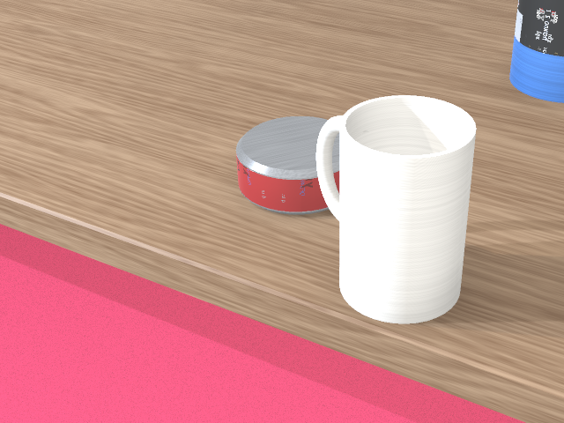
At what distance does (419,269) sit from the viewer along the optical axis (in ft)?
1.562

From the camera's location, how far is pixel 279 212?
1.947 ft

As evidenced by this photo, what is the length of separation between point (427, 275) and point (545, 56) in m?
0.306

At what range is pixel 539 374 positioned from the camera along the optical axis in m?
0.459

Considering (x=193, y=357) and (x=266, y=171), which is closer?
(x=266, y=171)

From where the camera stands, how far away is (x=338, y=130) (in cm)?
51.0

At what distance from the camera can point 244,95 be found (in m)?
0.751

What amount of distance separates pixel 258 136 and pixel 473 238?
0.164 m

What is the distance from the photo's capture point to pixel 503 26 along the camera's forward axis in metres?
0.860

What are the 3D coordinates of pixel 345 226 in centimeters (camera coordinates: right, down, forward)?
(3.5, 0.9, 48.8)

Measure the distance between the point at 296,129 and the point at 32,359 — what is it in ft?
4.120

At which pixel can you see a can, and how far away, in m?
(284, 165), 0.580 m

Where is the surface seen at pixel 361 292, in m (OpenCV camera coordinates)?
(0.045, 0.046, 0.497)

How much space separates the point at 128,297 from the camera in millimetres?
1873

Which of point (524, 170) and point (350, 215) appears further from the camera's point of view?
point (524, 170)

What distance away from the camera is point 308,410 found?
1.583 meters

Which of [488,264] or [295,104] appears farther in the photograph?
[295,104]

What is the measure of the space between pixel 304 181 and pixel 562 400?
8.43 inches
